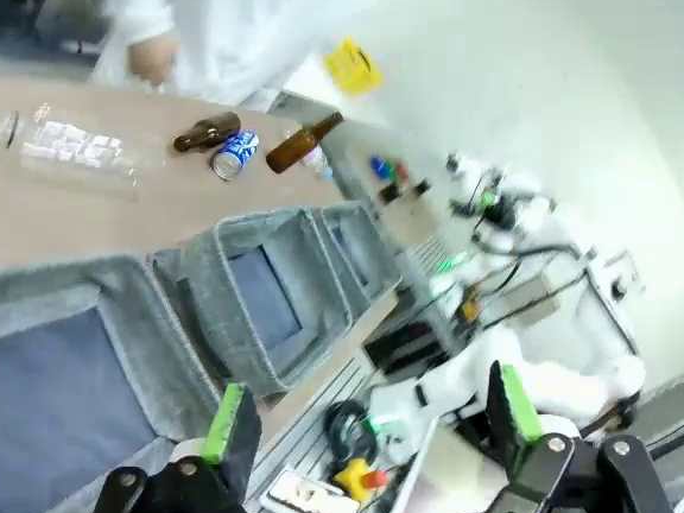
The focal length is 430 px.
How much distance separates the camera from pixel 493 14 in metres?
3.29

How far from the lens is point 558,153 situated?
3.39m

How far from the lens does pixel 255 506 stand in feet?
2.02

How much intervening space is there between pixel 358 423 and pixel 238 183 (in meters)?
0.60

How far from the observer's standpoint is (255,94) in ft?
3.20

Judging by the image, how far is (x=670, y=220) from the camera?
3042mm

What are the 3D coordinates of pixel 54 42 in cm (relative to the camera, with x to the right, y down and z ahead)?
(-138.5, -104.0, 154.7)

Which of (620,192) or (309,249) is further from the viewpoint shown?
(620,192)

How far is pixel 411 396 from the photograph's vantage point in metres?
1.00

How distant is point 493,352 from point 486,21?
348.9 cm

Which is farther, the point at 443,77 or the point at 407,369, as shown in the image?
the point at 443,77

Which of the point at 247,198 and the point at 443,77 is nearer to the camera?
the point at 247,198

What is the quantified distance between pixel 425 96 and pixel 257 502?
3.76m

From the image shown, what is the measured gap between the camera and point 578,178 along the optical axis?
132.01 inches

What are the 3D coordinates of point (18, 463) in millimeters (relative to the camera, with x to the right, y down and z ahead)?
(-276, 172, 257)

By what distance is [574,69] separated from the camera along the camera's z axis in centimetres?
313.9

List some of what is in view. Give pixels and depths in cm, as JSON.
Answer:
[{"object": "blue can", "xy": [234, 152], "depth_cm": 73.1}]

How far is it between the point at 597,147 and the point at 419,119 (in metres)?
1.66
